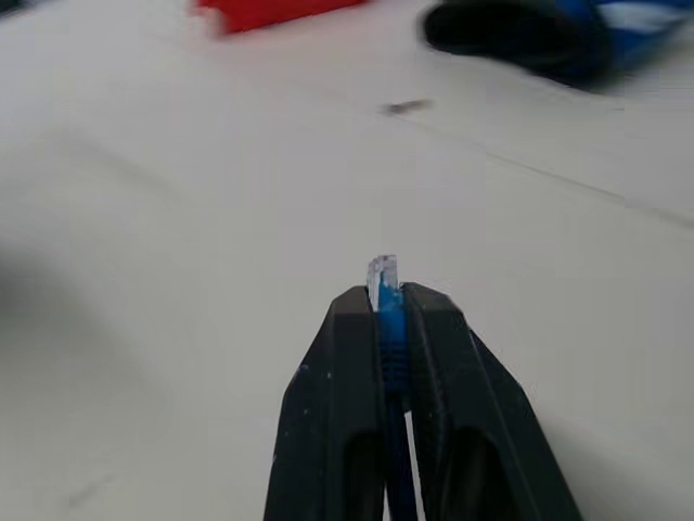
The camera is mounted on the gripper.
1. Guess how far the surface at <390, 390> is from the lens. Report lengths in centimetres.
7.8 centimetres
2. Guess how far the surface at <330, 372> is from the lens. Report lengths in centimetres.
6.6 centimetres
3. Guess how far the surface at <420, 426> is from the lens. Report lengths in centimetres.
6.9 centimetres
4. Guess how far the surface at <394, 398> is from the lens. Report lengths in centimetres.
7.8 centimetres
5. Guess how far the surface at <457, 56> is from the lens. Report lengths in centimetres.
32.1 centimetres
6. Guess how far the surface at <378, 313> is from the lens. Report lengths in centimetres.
8.6 centimetres
